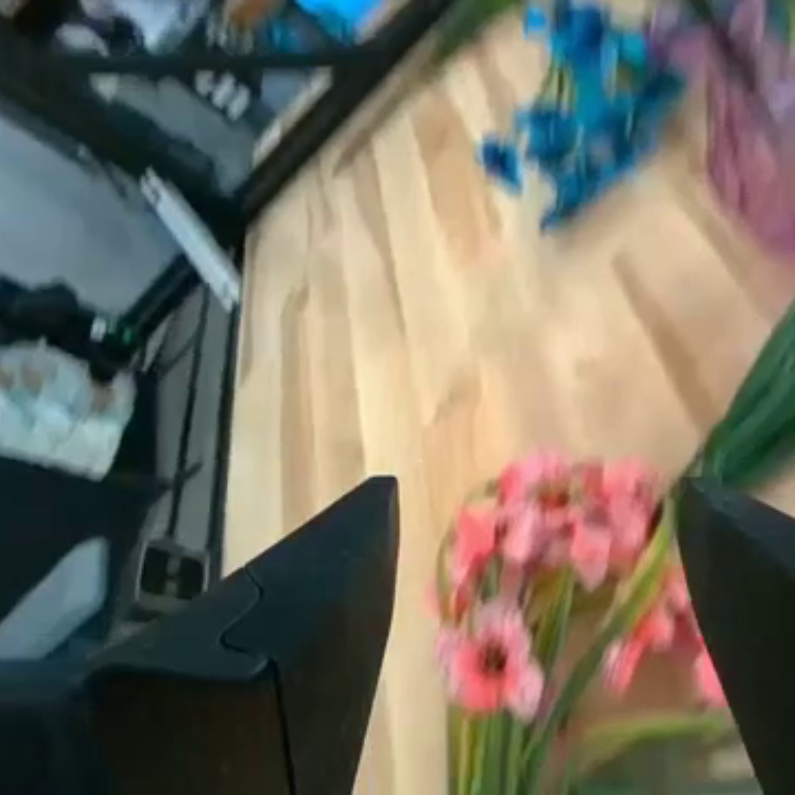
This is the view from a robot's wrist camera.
Q: So if I just push forward from here, do I pass within 5 cm of the pink spray at 546,562? If it isn't there, say "NOT_FOUND".
A: No.
